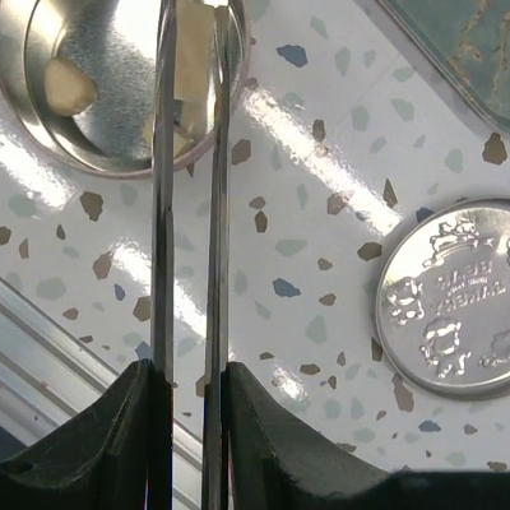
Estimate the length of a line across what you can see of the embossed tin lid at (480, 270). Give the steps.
Physical size ≈ 13.7 cm
Edge pixels: (474, 200), (491, 397)
Size in the image = √((491 − 474)² + (397 − 200)²) = 198 px
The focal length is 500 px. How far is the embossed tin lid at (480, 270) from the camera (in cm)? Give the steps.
Distance = focal length × physical size ÷ size in the image = 500 × 13.7 ÷ 198 = 34.6 cm
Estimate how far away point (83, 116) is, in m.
0.313
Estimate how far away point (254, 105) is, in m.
0.313
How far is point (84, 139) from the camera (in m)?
0.316
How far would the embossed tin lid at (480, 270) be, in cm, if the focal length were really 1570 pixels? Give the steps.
Distance = focal length × physical size ÷ size in the image = 1570 × 13.7 ÷ 198 = 108.6 cm
